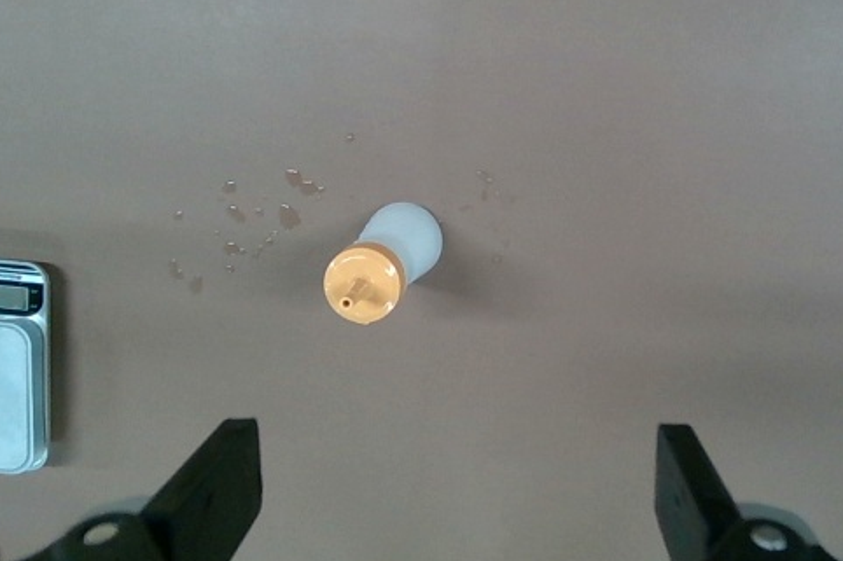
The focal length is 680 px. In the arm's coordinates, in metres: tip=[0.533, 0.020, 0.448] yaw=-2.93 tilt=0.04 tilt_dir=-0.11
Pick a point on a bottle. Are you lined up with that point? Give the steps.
Bottle: at (383, 264)
Spot straight below the gripper: (512, 206)
Offset right in the picture ≈ -0.082 m
Offset up in the picture ≈ -0.019 m
Picture right, in the arm's axes = (cos(yaw), sin(yaw)) = (cos(-2.93), sin(-2.93)) = (-0.978, -0.210)
Picture up, in the arm's axes = (-sin(yaw), cos(yaw)) = (0.210, -0.978)
Move = offset right × picture right + offset up × picture up = -0.082 × (-0.978, -0.210) + (-0.019) × (0.210, -0.978) = (0.076, 0.036) m
New position = tip + move = (0.533, 0.020) + (0.076, 0.036) = (0.609, 0.056) m
Distance to move = √(0.076² + 0.036²) = 0.084 m
Lined up (within 0.02 m)? 0.084 ≥ 0.02, so no
